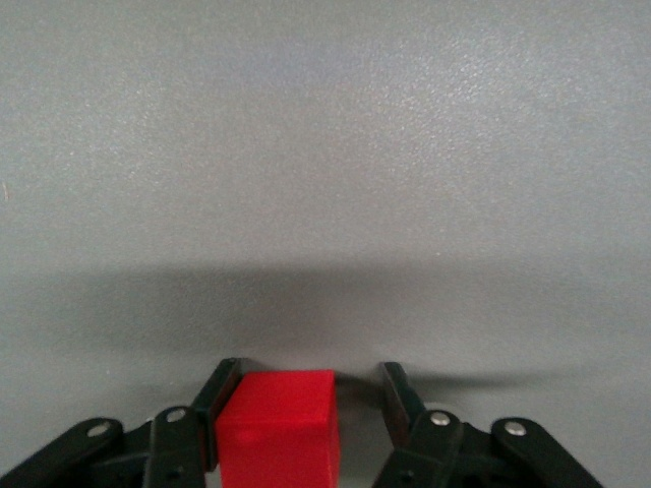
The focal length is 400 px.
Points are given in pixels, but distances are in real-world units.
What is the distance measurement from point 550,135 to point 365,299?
0.293 feet

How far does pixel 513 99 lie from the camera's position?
0.140 meters

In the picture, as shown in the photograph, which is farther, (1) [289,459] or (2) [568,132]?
(2) [568,132]

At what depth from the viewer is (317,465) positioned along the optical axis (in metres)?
0.118

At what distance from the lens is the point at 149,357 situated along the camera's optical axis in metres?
0.154

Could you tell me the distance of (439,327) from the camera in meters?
0.148

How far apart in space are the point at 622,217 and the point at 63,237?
21.0 cm

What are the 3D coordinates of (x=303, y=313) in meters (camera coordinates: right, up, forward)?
(-0.009, -0.026, 0.150)

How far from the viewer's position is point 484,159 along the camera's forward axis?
0.466 ft

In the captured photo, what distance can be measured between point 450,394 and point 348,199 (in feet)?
0.276

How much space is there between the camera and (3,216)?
0.151m

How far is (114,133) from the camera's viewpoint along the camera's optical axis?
14.7cm

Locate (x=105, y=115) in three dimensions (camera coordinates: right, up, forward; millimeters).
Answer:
(-84, 49, 146)

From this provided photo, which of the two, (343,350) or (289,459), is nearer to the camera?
(289,459)

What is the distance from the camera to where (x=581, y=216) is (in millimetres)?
142

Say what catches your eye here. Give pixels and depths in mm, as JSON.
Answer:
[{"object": "red cube", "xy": [278, 427], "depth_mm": 116}]

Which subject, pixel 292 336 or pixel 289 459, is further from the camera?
pixel 292 336
